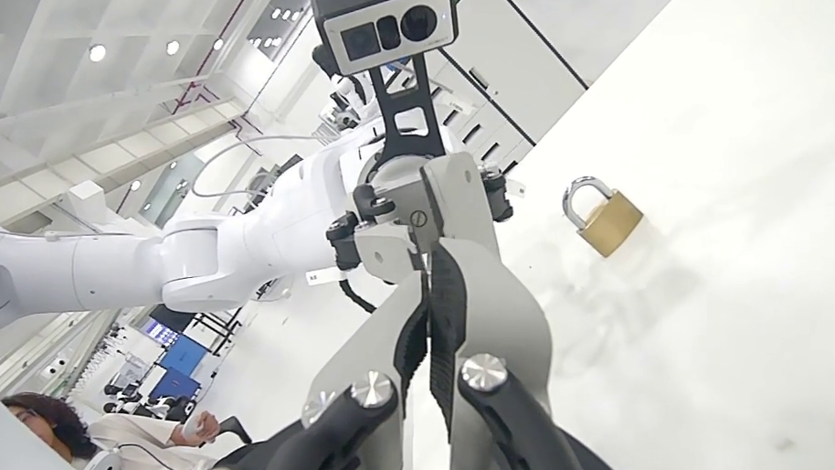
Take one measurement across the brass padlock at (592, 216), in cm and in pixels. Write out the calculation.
Actual size ≈ 4.2 cm
Edge pixels: (578, 233), (617, 191)
Apparent size = sqrt((617 - 578)^2 + (233 - 191)^2) = 57 px
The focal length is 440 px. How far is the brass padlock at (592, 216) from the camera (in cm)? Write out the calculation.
Depth = focal length * actual size / apparent size = 440 * 4.2 / 57 = 32.4 cm
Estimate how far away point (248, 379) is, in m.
4.344
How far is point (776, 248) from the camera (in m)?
0.232
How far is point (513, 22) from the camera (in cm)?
236.1
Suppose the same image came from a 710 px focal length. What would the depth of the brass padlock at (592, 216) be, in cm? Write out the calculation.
Depth = focal length * actual size / apparent size = 710 * 4.2 / 57 = 52.3 cm
